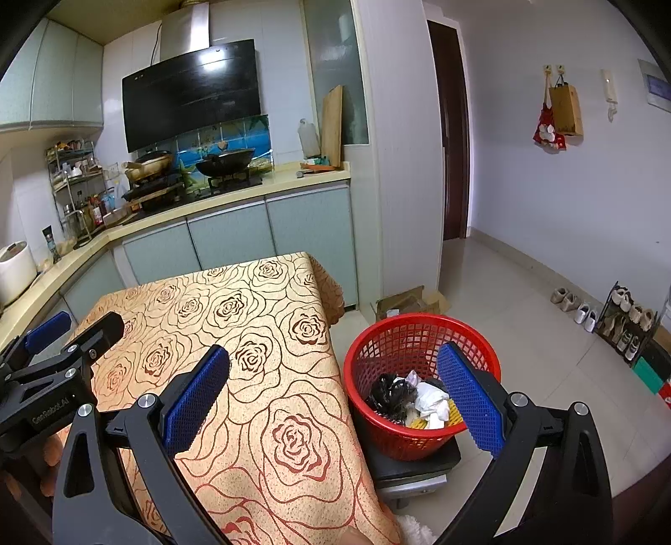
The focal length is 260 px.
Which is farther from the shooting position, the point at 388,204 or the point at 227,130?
the point at 227,130

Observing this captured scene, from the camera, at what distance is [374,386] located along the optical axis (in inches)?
11.99

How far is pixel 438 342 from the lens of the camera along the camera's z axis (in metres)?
0.384

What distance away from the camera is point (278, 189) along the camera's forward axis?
3.429 feet

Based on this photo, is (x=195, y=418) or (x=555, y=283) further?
(x=555, y=283)

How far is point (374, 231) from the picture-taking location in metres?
1.024

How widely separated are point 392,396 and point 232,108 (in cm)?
153.9

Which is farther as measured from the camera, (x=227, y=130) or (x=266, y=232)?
(x=227, y=130)

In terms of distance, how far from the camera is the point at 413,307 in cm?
106.8

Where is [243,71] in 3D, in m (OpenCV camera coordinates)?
(-0.512, -1.154, 1.054)

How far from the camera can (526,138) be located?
4.207ft

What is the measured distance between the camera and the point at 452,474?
2.044 feet

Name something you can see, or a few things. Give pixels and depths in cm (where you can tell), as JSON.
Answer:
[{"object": "shoe rack", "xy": [621, 315]}, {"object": "cardboard box", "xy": [409, 300], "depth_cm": 114.4}, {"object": "red mesh basket", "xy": [403, 348]}, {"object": "doorway", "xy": [451, 134], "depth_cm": 176.3}, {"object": "tablecloth", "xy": [235, 319], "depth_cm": 41.4}]

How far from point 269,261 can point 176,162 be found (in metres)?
1.093

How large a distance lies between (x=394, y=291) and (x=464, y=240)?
1465 millimetres

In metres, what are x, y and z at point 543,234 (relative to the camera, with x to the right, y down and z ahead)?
(1.552, -0.304, 1.420)

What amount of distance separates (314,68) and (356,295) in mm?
1393

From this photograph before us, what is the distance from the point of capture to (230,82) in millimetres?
1067
